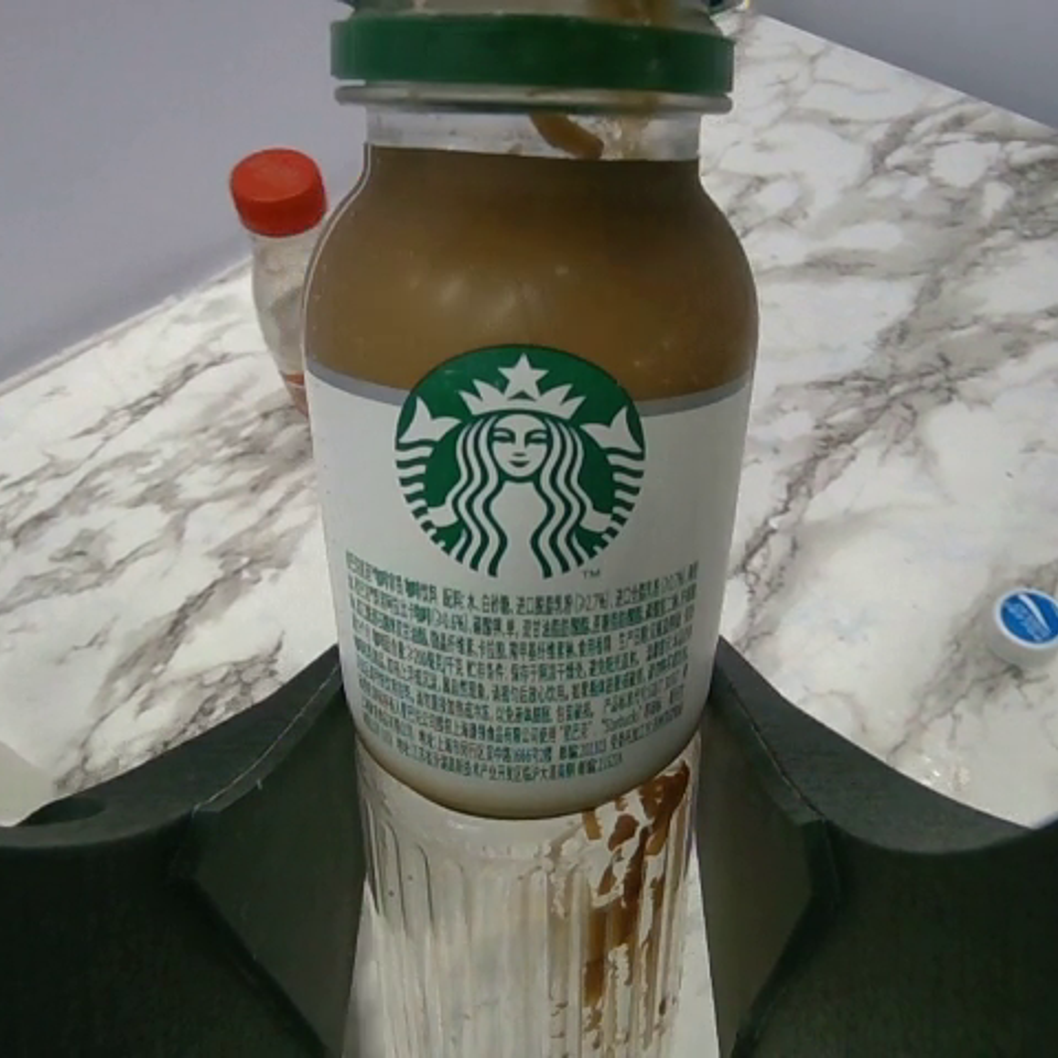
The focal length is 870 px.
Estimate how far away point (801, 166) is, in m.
0.59
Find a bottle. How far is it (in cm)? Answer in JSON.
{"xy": [532, 325], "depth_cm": 7.8}
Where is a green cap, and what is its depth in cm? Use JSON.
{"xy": [541, 54], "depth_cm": 7.4}
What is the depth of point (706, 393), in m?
0.09
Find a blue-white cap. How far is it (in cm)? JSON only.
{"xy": [1026, 629], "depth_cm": 35.6}
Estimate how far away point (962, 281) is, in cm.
50.3
